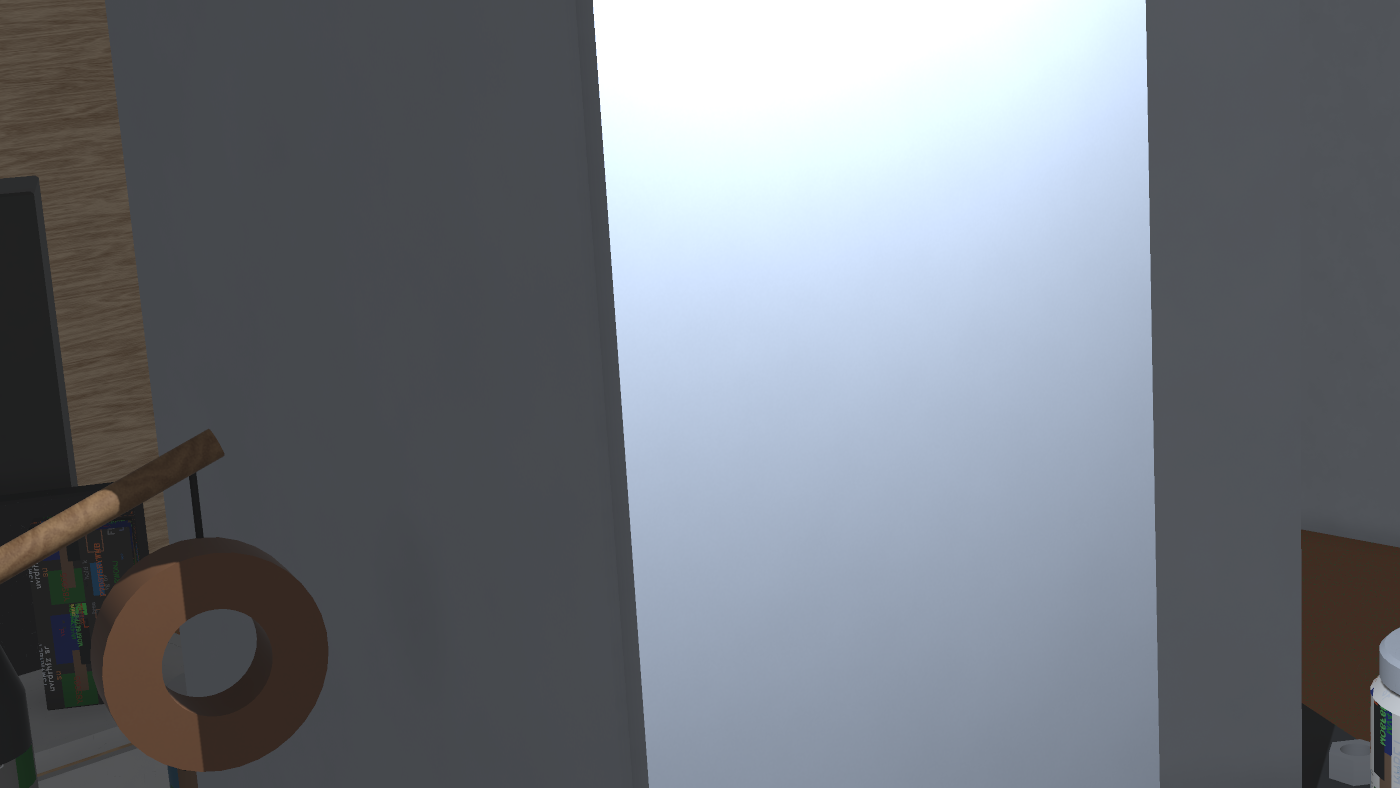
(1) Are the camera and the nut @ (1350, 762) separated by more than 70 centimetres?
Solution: Yep
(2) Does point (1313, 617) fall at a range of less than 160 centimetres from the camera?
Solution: Nope
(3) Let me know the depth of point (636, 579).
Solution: ~57.9 centimetres
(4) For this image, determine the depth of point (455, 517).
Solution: ~65.4 centimetres
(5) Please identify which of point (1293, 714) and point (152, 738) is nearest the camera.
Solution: Point (152, 738)
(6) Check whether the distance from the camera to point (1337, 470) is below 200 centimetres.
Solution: Nope
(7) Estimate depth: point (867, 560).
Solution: ~61.9 centimetres
